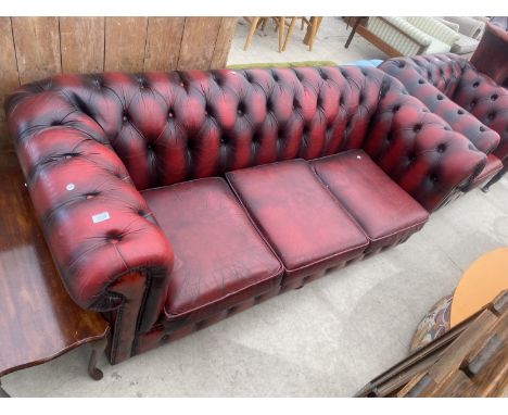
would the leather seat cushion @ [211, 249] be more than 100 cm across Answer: no
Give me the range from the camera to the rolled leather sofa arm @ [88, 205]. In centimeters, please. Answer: Roughly 157.7 cm.
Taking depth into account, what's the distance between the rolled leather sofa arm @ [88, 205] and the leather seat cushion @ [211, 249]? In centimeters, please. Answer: approx 56.1 cm
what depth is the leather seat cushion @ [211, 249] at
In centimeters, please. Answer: It's 200.4 cm away.
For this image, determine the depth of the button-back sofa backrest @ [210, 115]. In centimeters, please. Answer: Close to 213.7 cm.
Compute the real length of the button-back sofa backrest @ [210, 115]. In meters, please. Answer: Maybe 1.575 m.
